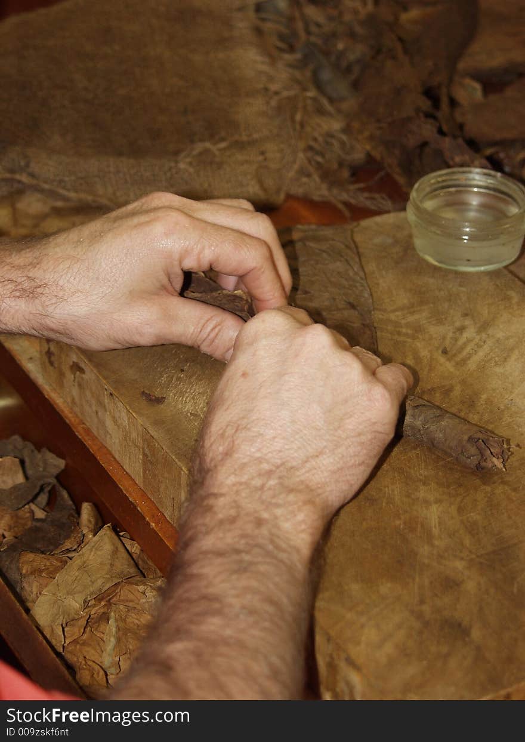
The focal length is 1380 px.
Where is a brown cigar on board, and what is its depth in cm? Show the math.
Pixel: (414, 411)
Edges: (189, 280), (503, 464)
Apparent span = √((503 − 189)² + (464 − 280)²) = 364 px
Actual span ≈ 17.0 cm
Distance = focal length × actual span / apparent span = 1380 × 17.0 / 364 = 64.5 cm
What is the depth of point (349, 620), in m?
0.565
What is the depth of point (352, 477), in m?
0.597
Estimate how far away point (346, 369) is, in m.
0.613
